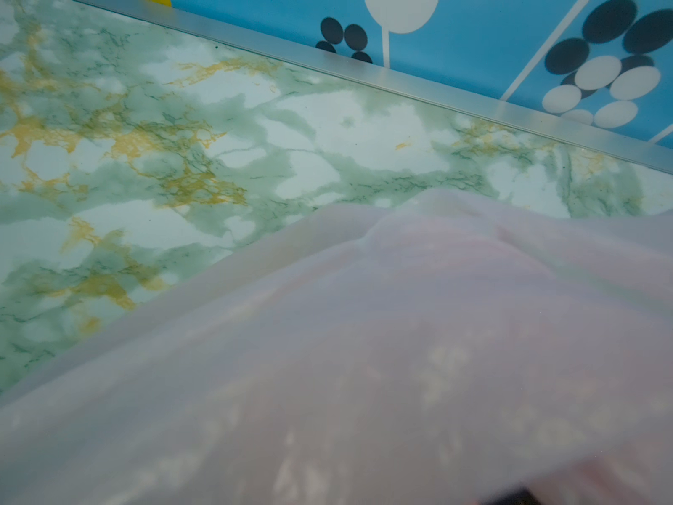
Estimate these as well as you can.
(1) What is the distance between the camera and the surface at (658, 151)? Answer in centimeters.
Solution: 20
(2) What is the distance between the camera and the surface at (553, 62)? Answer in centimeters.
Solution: 19
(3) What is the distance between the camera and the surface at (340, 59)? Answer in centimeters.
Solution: 24
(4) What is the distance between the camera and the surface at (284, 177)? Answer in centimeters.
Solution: 20
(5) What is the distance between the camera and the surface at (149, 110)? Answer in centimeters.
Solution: 22
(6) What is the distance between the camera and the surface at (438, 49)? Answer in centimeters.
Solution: 22
